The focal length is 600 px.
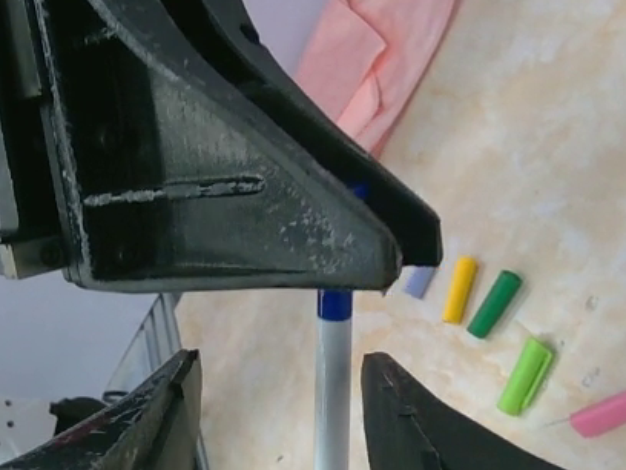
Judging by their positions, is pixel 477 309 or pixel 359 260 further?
pixel 477 309

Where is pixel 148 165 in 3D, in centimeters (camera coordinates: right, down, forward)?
(-4.2, -1.8, 15.5)

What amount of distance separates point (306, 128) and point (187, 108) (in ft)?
0.09

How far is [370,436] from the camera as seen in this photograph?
13.0 cm

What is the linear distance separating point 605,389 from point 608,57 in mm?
194

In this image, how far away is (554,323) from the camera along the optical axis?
31.7 centimetres

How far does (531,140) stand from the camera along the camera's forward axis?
382mm

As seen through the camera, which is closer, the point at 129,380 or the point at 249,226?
the point at 249,226

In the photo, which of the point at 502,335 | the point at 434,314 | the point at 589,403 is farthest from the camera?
the point at 434,314

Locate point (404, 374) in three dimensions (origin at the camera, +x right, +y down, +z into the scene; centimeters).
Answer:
(1.9, 2.9, 12.3)

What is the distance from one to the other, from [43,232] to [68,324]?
0.73 m

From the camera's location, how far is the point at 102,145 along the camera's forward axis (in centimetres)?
15.1

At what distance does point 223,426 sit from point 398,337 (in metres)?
0.24

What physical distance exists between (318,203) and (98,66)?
2.68 inches

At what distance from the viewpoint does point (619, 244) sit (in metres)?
0.30

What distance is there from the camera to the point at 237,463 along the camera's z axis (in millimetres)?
517

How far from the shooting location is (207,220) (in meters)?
0.15

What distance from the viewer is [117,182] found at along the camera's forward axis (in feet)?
0.51

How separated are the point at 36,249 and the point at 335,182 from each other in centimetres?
8.0

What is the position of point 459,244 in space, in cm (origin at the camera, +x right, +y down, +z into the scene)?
(9.6, 0.7, 39.7)

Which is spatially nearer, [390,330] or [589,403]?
[589,403]

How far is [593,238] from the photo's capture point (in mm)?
318

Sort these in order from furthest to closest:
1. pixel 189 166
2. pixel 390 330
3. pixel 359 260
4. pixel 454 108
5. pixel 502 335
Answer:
1. pixel 454 108
2. pixel 390 330
3. pixel 502 335
4. pixel 189 166
5. pixel 359 260
